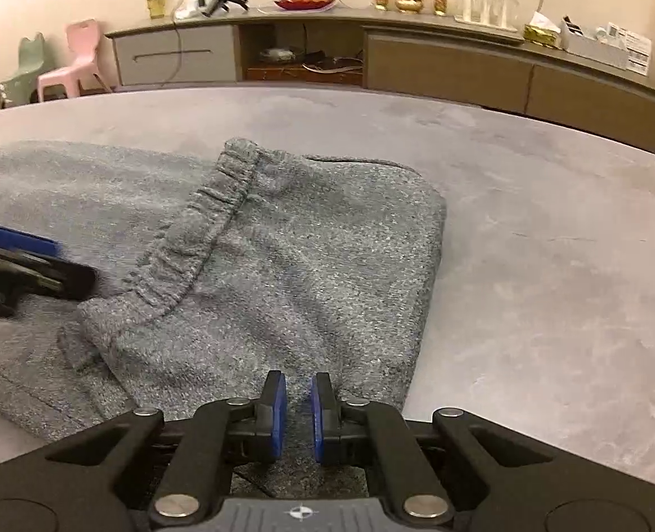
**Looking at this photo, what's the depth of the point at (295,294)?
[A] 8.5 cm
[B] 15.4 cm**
[B] 15.4 cm

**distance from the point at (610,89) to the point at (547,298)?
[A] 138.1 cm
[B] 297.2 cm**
[A] 138.1 cm

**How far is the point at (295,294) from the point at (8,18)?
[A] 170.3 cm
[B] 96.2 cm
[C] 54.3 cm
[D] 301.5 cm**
[D] 301.5 cm

